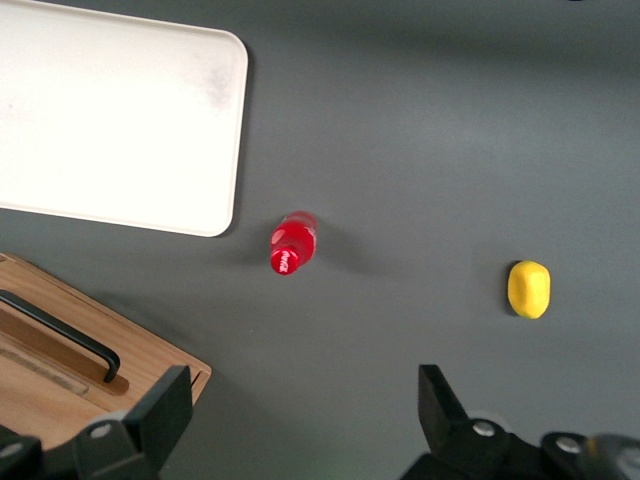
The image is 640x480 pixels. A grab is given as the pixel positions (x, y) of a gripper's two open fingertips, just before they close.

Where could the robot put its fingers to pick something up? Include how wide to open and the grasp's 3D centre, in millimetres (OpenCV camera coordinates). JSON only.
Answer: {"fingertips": [[263, 238], [317, 257]], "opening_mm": 58, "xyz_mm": [-34, 8, 390]}

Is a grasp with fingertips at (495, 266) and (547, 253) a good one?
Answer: No

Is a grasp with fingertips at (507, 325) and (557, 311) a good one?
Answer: No

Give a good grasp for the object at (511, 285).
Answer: [[499, 275], [553, 294]]

